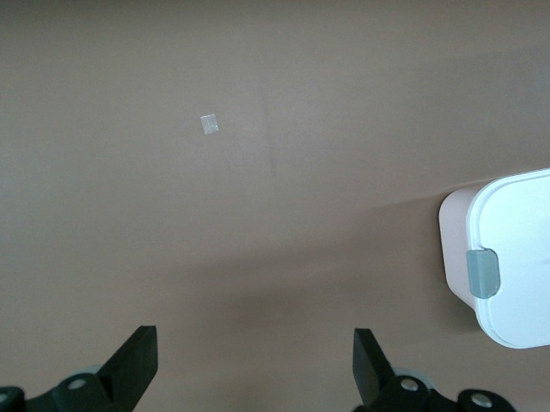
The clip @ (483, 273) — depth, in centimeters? approximately 43.3cm
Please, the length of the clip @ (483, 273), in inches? approximately 2.7in
